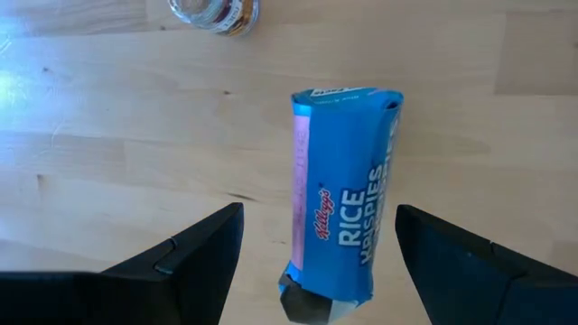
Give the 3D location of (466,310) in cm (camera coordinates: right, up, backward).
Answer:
(4.2, -3.4, -6.9)

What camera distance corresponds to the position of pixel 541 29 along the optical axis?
0.557ft

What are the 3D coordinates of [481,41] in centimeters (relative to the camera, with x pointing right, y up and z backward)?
(11.8, 7.7, -17.9)

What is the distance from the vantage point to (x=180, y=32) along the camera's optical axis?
0.775ft

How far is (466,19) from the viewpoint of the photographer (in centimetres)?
17.9

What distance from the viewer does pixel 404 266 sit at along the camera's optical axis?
227mm

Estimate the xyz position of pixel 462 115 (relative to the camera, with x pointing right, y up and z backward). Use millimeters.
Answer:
(113, 33, -192)

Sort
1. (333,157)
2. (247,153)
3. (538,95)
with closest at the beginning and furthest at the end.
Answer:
(333,157) < (538,95) < (247,153)

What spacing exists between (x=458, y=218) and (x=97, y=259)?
36.7 centimetres

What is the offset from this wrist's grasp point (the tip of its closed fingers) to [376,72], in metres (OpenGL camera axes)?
(0.048, 0.083, -0.092)

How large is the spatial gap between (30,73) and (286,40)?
27.3 cm

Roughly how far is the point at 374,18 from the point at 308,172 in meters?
0.150

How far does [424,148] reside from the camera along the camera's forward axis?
8.00 inches

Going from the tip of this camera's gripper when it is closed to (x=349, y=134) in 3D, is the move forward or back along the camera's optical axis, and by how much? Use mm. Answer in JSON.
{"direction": "back", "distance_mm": 22}

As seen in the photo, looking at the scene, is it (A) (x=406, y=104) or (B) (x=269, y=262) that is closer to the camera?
(A) (x=406, y=104)

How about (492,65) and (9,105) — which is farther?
(9,105)

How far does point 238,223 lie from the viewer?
0.331 ft

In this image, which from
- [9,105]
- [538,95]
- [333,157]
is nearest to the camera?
[333,157]

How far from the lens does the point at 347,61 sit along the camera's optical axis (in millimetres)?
205

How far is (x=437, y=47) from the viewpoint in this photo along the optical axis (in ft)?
0.614

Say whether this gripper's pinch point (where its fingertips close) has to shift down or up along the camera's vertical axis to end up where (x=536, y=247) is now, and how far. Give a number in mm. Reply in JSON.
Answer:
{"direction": "down", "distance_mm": 37}

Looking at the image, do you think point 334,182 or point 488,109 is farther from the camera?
point 488,109

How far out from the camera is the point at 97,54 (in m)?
0.265

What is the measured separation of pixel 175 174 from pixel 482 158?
0.812ft

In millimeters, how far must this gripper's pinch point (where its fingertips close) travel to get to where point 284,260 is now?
163

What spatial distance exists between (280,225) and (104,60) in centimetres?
21.9

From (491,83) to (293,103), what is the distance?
15.7 cm
